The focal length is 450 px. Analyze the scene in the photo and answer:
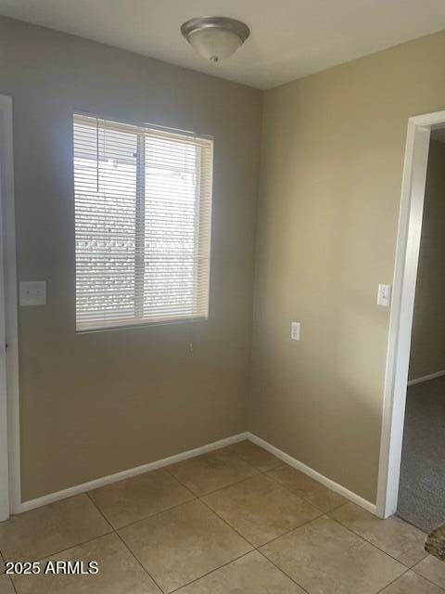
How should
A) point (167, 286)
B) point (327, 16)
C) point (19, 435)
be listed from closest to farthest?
point (327, 16) → point (19, 435) → point (167, 286)

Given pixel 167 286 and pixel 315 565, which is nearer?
pixel 315 565

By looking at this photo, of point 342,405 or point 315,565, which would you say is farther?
point 342,405

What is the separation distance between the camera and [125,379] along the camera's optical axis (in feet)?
9.08

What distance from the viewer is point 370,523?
2480 millimetres

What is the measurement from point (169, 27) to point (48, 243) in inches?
48.6

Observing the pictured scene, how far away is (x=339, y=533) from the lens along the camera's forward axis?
240 cm

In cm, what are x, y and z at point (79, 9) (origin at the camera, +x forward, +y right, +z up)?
(203, -65, 130)

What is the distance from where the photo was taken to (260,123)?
10.3ft

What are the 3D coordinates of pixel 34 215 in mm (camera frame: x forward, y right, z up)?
(2320, -971, 420)

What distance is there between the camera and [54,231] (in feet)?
7.83

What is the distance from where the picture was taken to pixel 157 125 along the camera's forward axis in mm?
2670

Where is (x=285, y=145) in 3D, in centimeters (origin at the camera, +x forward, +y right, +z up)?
(298, 42, 101)

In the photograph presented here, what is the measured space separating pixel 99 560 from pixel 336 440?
1.49m

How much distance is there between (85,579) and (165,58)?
8.93 ft

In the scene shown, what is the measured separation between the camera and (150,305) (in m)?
2.83

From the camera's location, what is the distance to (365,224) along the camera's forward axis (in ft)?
8.29

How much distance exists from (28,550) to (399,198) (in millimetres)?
2568

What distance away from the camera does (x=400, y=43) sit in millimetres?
2270

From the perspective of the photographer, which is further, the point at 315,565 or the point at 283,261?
the point at 283,261

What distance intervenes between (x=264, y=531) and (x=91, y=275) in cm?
169

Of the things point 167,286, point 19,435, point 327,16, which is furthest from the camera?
point 167,286

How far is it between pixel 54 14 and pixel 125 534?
2.57 meters
